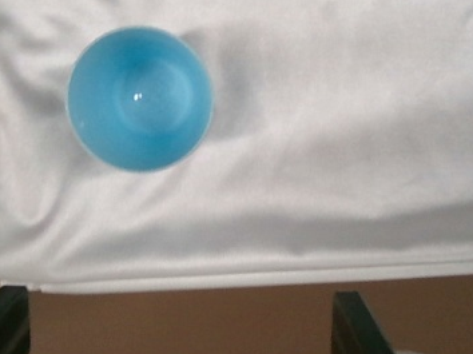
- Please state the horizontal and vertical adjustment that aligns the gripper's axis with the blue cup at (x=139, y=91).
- Go 3.9 centimetres left and 6.4 centimetres up.
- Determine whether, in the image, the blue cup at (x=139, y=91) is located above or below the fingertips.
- In the image, the blue cup at (x=139, y=91) is above the fingertips.
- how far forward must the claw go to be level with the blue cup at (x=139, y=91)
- The blue cup at (x=139, y=91): 18.7 centimetres.
